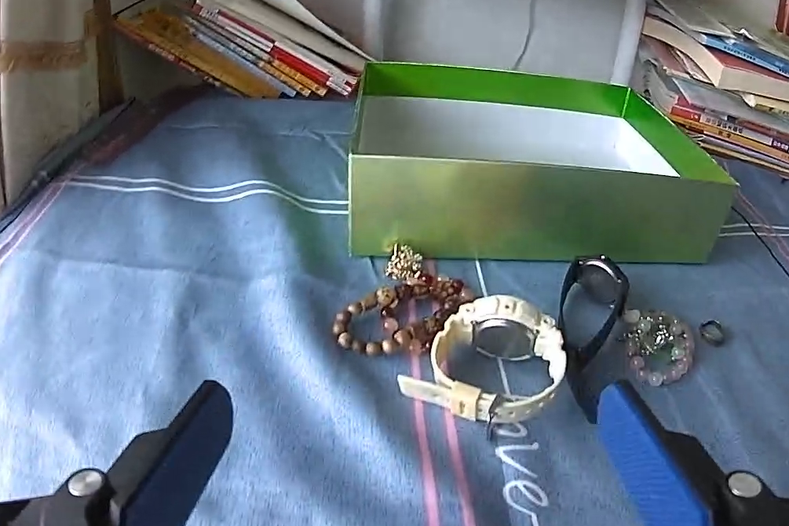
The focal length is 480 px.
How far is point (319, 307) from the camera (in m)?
0.268
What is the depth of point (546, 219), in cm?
29.9
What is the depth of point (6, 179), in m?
0.313
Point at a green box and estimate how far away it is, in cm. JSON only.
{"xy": [462, 161], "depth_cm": 27.2}
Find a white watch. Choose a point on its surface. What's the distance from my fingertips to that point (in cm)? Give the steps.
Where the fingertips would meet: at (411, 376), depth: about 13.1 cm
White watch: at (506, 327), depth: about 23.3 cm
Ahead = object depth - fingertip depth = 23.3 - 13.1 = 10.2 cm
Right of the fingertips: about 4.7 cm
Down from the fingertips: about 0.3 cm
Distance = sqrt(ahead^2 + right^2 + down^2) = sqrt(10.2^2 + 4.7^2 + 0.3^2) = 11.2 cm
